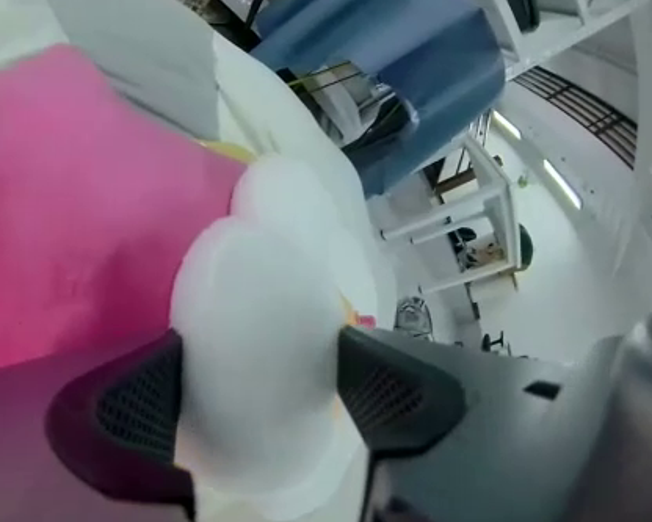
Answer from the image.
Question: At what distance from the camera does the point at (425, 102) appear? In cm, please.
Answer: Around 40.2 centimeters

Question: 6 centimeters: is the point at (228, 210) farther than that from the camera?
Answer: Yes

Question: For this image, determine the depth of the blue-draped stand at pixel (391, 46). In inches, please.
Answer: Around 12.4 inches

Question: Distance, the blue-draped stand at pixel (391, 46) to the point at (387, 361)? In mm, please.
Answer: Around 474 millimeters

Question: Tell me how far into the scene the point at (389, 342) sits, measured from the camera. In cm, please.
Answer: Around 8.0 centimeters

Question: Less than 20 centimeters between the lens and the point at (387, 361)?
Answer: Yes

